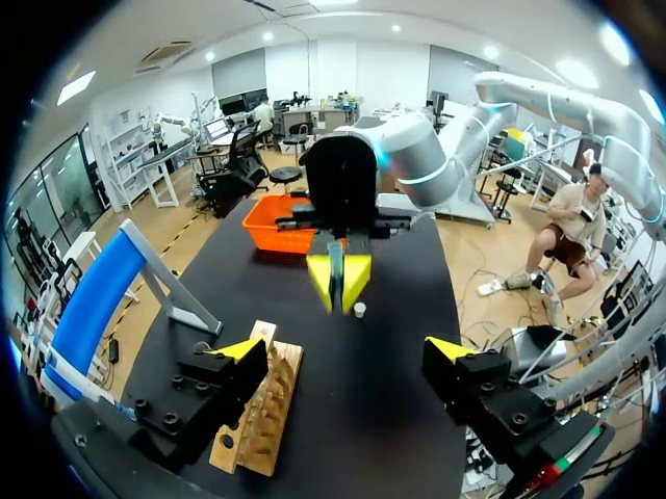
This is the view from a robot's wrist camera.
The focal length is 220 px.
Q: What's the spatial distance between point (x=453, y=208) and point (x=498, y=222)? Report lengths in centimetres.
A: Around 69.7 cm
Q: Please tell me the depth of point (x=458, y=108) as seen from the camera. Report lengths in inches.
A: Around 139.1 in
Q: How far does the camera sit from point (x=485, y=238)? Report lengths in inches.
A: Around 73.2 in
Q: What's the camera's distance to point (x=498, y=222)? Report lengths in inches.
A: Around 82.4 in
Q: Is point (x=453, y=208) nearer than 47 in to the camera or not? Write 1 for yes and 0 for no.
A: 0
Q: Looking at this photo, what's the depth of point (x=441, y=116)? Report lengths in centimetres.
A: Around 372.2 cm
